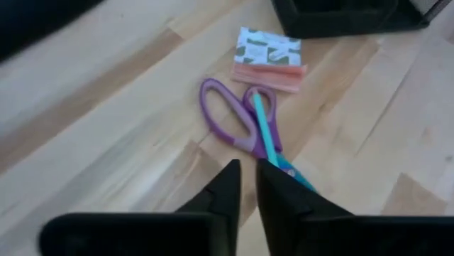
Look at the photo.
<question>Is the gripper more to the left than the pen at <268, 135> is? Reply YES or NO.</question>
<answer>YES</answer>
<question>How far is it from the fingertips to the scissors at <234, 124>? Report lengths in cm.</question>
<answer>Estimated at 11.8 cm.</answer>
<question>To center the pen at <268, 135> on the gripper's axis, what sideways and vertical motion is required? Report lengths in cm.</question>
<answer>Move 2.7 cm right and 2.2 cm down.</answer>
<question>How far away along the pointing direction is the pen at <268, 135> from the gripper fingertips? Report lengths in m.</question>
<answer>0.103 m more.</answer>
